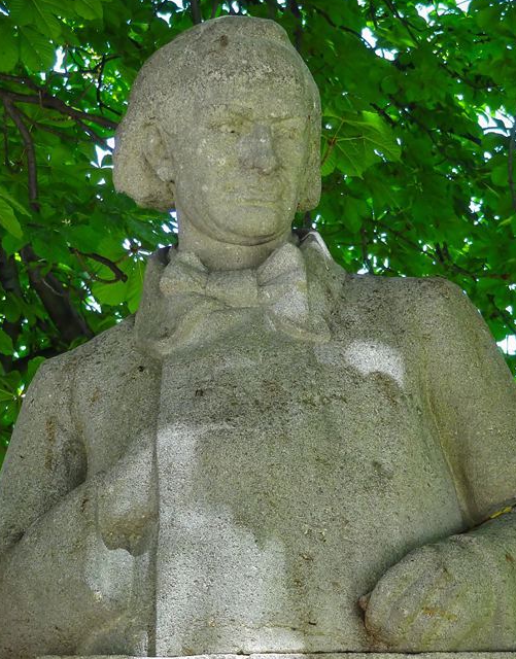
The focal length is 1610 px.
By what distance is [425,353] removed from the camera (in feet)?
12.7

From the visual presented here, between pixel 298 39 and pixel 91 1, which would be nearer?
pixel 91 1

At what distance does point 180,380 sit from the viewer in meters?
3.76

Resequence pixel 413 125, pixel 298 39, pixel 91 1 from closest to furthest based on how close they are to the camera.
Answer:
pixel 91 1 → pixel 298 39 → pixel 413 125

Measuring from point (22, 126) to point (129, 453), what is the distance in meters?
2.96

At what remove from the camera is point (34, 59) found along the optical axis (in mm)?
5900

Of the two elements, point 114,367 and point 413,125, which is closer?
point 114,367

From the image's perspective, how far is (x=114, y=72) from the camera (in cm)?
883

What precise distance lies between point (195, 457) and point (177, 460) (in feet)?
0.14

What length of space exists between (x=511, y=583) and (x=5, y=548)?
3.98 ft

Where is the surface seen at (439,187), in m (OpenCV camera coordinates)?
(0.87, -0.68, 7.71)

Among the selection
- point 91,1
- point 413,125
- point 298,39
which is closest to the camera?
point 91,1

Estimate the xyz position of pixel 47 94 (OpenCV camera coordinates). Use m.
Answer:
(-0.87, -0.97, 6.70)

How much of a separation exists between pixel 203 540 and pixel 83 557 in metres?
0.33

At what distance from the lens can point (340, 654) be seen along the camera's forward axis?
329 centimetres

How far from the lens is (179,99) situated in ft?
13.2

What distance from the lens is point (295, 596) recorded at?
3.39 meters

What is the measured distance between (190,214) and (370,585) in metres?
1.11

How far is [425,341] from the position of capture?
387 centimetres

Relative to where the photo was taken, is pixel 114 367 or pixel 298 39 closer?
pixel 114 367

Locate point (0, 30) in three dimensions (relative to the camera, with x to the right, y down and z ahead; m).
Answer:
(-0.93, -1.08, 5.88)

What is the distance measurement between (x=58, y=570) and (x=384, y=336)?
3.09ft

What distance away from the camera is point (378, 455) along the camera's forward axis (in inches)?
142
